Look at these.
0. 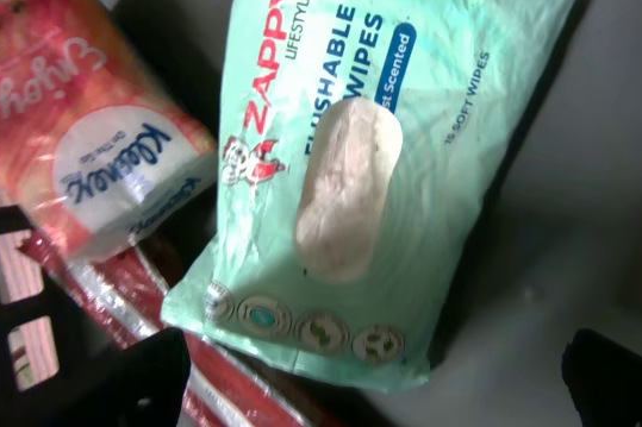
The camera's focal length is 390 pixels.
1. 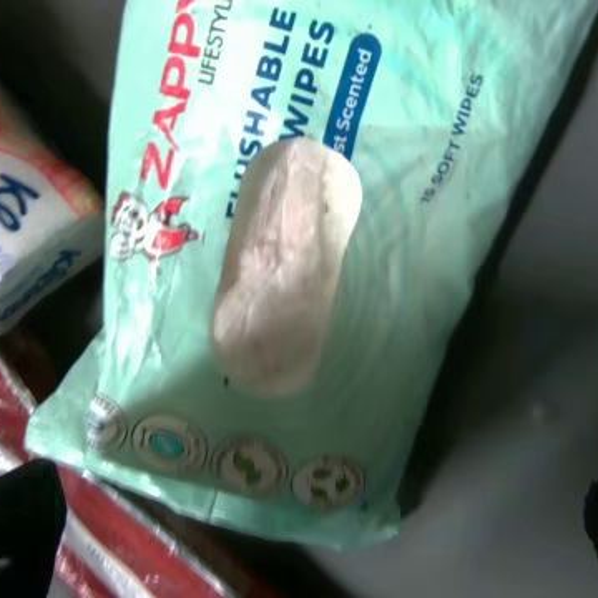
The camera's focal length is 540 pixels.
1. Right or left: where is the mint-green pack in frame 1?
Right.
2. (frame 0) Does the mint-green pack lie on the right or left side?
Right.
